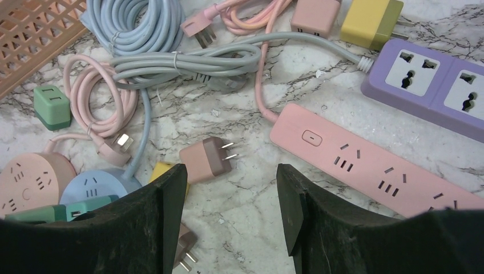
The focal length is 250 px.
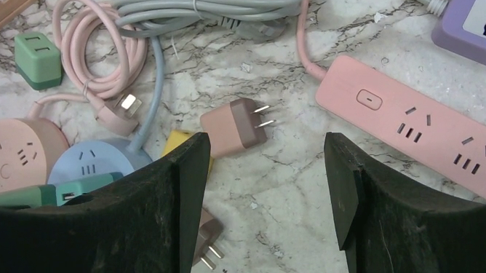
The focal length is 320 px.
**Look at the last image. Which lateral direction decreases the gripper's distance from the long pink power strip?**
Right

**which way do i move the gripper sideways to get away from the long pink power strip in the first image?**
Left

